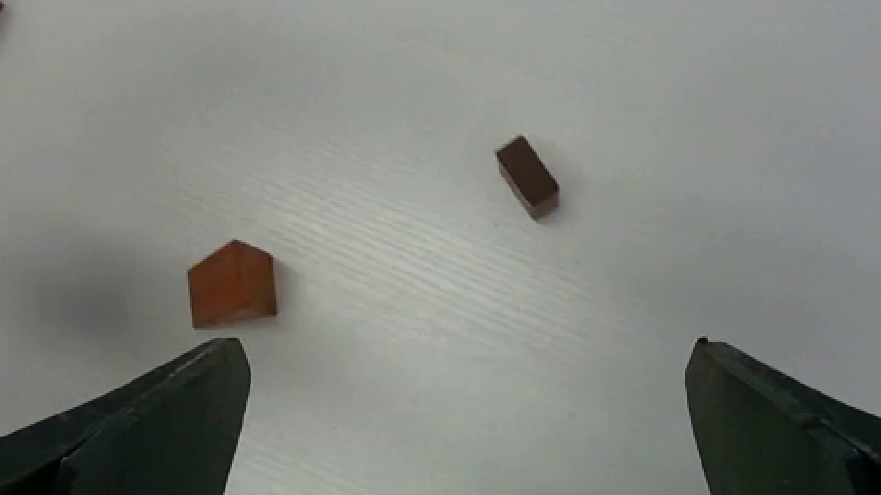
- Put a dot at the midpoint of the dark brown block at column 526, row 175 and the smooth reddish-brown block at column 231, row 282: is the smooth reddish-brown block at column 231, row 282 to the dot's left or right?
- Left.
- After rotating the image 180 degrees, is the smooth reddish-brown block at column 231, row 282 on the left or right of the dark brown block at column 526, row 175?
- Right.
